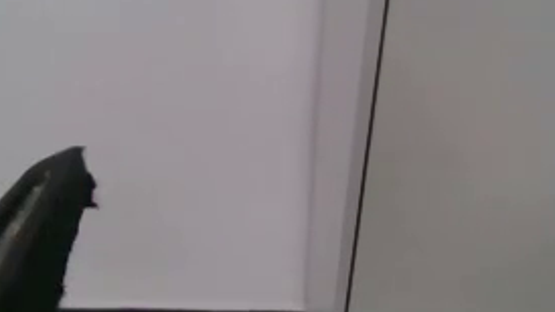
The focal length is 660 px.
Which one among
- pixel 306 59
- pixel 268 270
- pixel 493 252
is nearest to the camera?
pixel 493 252

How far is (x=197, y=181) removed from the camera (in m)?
0.63

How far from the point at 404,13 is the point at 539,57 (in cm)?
7.5

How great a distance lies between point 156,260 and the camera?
2.241 feet

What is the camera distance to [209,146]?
607mm

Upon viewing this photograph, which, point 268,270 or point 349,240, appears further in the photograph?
point 268,270

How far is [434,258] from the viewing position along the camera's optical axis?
1.307 feet

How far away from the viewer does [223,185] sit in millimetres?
631

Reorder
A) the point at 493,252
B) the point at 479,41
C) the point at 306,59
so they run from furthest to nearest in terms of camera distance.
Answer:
the point at 306,59, the point at 493,252, the point at 479,41

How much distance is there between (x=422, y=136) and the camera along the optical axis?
1.131ft

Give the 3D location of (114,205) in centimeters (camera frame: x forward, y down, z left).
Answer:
(64.2, 4.9, 16.0)

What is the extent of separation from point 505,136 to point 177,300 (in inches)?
18.43

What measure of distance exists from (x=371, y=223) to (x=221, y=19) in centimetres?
24.4

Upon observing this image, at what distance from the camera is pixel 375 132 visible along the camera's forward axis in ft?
1.12

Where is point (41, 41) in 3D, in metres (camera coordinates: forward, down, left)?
(0.549, -0.094, 0.196)

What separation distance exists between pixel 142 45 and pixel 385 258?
0.28 m

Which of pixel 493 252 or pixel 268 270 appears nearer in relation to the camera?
pixel 493 252

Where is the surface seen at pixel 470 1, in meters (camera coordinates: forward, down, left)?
(0.305, -0.071, -0.088)

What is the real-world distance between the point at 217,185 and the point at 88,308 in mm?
223

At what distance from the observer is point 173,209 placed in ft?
2.12

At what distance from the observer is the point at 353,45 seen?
338 mm
